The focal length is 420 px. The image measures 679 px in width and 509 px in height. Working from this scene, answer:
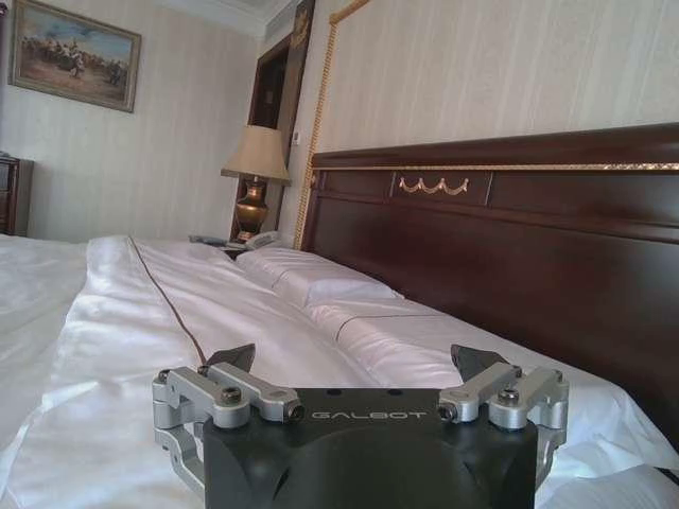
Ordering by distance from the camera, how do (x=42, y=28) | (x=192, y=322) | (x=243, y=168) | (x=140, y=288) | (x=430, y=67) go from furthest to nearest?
1. (x=42, y=28)
2. (x=243, y=168)
3. (x=430, y=67)
4. (x=140, y=288)
5. (x=192, y=322)

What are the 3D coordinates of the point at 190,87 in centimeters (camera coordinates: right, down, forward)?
(-122.2, -143.0, 348.6)

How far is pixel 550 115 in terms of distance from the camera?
1.097 meters

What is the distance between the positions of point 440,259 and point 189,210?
9.368 feet

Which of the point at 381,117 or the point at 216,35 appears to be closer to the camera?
the point at 381,117

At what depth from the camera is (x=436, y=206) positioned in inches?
54.47

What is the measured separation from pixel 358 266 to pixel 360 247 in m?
0.083

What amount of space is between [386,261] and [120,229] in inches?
106.65

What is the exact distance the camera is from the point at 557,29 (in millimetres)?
1105

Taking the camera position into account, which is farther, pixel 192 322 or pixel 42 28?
pixel 42 28

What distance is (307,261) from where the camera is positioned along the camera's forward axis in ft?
5.760

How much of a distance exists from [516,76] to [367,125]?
0.803 meters

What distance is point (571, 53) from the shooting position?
3.490ft

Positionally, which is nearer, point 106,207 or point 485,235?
point 485,235

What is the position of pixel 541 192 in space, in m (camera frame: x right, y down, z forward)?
(0.526, -0.164, 1.052)

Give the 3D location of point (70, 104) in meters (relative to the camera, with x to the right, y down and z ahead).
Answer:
(-2.014, -1.159, 3.128)

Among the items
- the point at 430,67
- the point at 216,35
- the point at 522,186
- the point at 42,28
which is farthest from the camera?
the point at 216,35

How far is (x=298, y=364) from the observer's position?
0.531 metres

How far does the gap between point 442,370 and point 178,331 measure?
1.458 feet

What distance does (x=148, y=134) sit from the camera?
134.05 inches

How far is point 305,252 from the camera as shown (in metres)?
1.956

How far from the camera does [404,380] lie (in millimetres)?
757

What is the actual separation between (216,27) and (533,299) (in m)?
3.539
